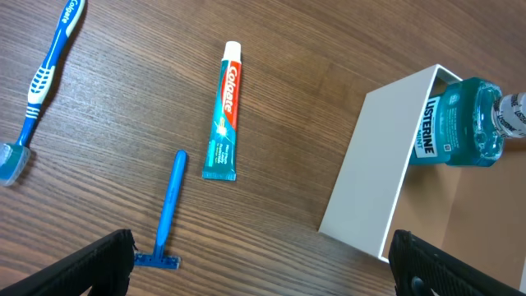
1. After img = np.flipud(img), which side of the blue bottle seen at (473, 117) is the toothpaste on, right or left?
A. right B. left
B
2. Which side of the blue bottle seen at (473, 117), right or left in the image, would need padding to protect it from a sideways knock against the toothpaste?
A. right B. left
B
